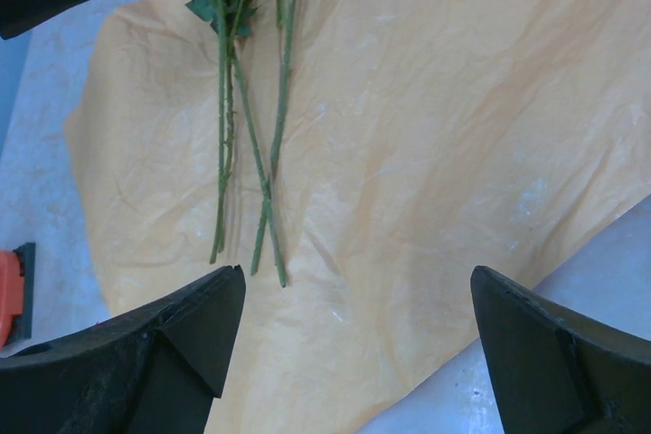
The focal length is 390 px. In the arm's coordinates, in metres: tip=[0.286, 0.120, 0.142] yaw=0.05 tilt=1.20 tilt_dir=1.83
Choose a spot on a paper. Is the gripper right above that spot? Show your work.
Paper: pixel (493, 117)
Spot straight below the gripper: (437, 295)
Error right in the picture ≈ 0.042 m
Error up in the picture ≈ 0.107 m
Picture right, in the arm's axes = (cos(yaw), sin(yaw)) = (cos(0.05), sin(0.05)) = (0.999, 0.050)
Picture up, in the arm's axes = (-sin(yaw), cos(yaw)) = (-0.050, 0.999)
Move = error right × picture right + error up × picture up = 0.042 × (0.999, 0.050) + 0.107 × (-0.050, 0.999) = (0.037, 0.109) m
New position = tip + move = (0.286, 0.120) + (0.037, 0.109) = (0.323, 0.229) m
Length of the move = √(0.037² + 0.109²) = 0.115 m
Lined up (within 0.02 m)? 0.115 ≥ 0.02, so no
